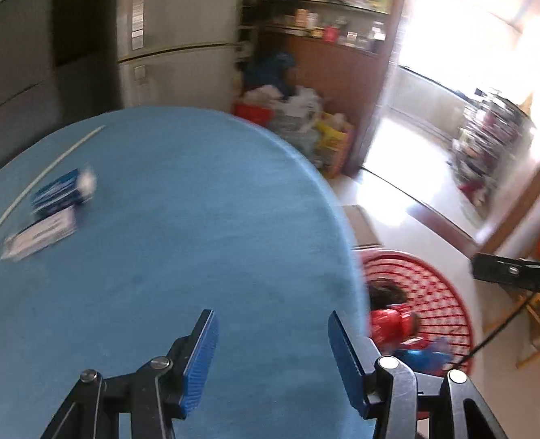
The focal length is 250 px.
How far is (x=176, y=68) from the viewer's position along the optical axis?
76.1cm

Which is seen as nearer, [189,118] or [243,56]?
[189,118]

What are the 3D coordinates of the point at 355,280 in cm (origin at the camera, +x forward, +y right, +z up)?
(23.9, 8.8, -6.1)

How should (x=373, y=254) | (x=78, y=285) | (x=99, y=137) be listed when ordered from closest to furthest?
1. (x=78, y=285)
2. (x=373, y=254)
3. (x=99, y=137)

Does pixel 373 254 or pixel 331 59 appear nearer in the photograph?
pixel 373 254

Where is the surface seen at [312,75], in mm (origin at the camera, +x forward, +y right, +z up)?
(1304, 246, 871)

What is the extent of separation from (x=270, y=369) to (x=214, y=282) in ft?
0.306

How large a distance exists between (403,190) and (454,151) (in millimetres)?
1461

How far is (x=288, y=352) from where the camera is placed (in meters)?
0.179

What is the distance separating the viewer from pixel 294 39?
123.1 centimetres

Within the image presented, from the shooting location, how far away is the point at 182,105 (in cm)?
87.9

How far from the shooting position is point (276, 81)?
137.0 cm

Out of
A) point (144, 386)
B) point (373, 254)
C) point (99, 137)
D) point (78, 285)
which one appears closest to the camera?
point (144, 386)

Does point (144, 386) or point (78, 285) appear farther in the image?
point (78, 285)

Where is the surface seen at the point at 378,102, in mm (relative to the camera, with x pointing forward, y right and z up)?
(1272, 630, 713)

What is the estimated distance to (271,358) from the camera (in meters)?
0.174

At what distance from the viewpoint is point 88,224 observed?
9.80 inches

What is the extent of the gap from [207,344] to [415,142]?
9.951ft

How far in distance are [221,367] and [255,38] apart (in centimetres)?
176.1

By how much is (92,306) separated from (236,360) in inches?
5.71

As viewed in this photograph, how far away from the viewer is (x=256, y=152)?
39.5 cm

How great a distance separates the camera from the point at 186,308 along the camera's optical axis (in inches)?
7.73

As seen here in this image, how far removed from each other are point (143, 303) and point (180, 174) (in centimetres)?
19.7
